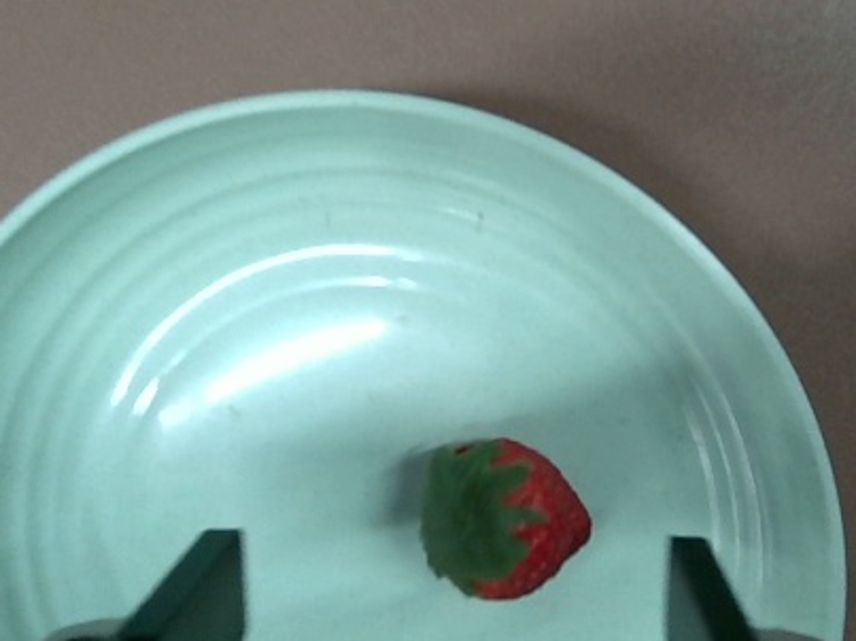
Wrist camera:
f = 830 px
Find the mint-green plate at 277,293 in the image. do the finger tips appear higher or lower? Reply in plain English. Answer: The finger tips are lower in the image.
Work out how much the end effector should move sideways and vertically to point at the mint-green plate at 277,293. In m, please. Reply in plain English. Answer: 0.040 metres left and 0.058 metres up.
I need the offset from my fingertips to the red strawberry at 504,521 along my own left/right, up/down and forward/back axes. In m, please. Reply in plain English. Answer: The red strawberry at 504,521 is 0.010 metres right, 0.018 metres up and 0.008 metres back.
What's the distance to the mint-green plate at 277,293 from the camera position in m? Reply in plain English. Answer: Roughly 0.179 metres from the viewpoint.
